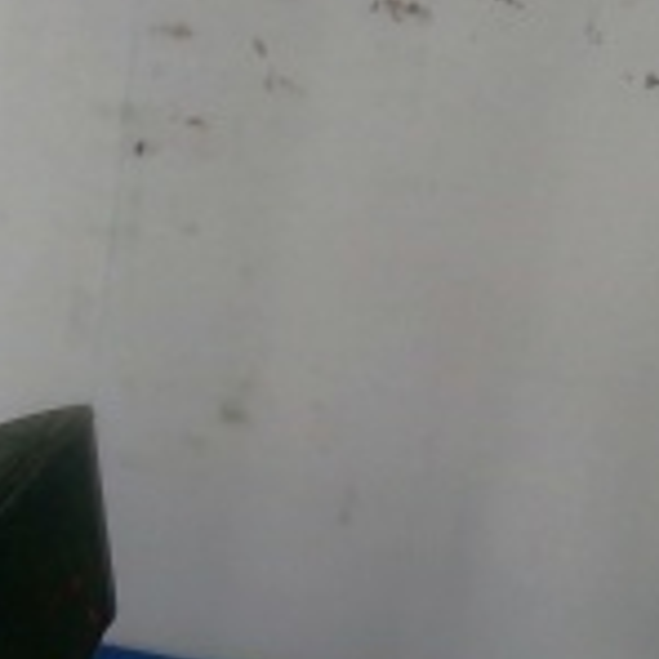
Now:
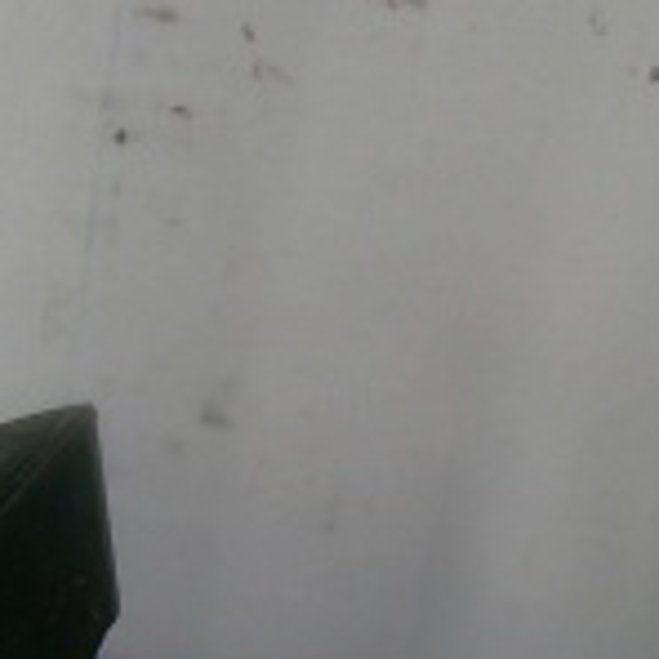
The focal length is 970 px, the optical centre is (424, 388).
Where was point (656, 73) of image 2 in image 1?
[652, 79]
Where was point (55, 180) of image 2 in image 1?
[78, 190]
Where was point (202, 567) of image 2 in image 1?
[223, 557]
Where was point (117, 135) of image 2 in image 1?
[137, 147]
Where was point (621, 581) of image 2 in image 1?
[623, 566]
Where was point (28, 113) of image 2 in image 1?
[52, 127]
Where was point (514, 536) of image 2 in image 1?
[520, 525]
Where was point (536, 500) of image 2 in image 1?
[541, 490]
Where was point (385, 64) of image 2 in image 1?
[391, 75]
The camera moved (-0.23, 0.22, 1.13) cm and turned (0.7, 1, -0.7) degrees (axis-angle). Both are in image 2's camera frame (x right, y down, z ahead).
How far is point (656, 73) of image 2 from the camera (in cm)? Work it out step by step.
In image 1: (652, 79)
Lens distortion: small
Corrected for the turn = (652, 79) rotated by (-0.7, -1, 0.7) degrees = (637, 96)
Shift in y = 96 - 73 = 23 px
Pixels from centre = 96 - 388 = -292 px
Depth = (focal length * move down - pixels from centre * move ahead) / shift = (970 * 0.22 - (-292) * 1.13) / 23 = (213.4 - (-329.96)) / 23 = 543.36 / 23 = 23.6 cm
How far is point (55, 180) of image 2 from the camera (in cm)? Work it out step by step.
In image 1: (78, 190)
Lens distortion: small
Corrected for the turn = (78, 190) rotated by (-0.7, -1, 0.7) degrees = (62, 197)
Shift in y = 197 - 180 = 17 px
Pixels from centre = 197 - 388 = -191 px
Depth = (focal length * move down - pixels from centre * move ahead) / shift = (970 * 0.22 - (-191) * 1.13) / 17 = (213.4 - (-215.83)) / 17 = 429.23 / 17 = 25.2 cm
